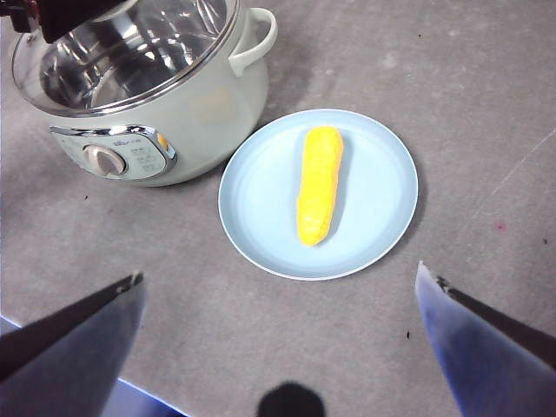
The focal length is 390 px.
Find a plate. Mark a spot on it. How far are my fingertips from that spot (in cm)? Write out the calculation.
Where the fingertips would meet: pixel (284, 282), depth ≈ 13.4 cm
Plate: pixel (261, 200), depth ≈ 41.6 cm
Forward = object depth - fingertip depth = 41.6 - 13.4 = 28.2 cm
Right of the fingertips ≈ -2.4 cm
Down from the fingertips ≈ -3.3 cm
Distance = √(forward² + right² + down²) = √(28.2² + (-2.4)² + (-3.3)²) = 28.5 cm
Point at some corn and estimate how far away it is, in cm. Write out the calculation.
Pixel: (321, 184)
Edges: (300, 183), (337, 188)
Apparent span = √((337 - 300)² + (188 - 183)²) = 37 px
Physical span ≈ 3.6 cm
Distance from the camera = focal length × physical span / apparent span = 390 × 3.6 / 37 = 37.9 cm
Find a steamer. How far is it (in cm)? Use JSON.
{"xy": [218, 104], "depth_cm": 37.7}
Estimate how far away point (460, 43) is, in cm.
47.5
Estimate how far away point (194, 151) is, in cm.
39.5
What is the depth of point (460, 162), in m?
0.399
